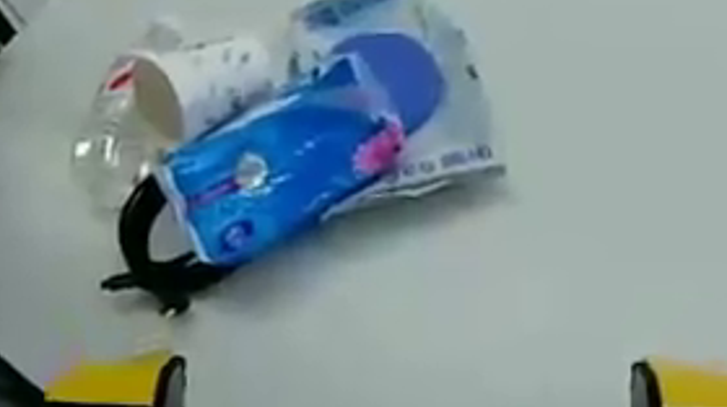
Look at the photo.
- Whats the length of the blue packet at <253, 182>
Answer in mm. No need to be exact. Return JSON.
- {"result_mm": 135}
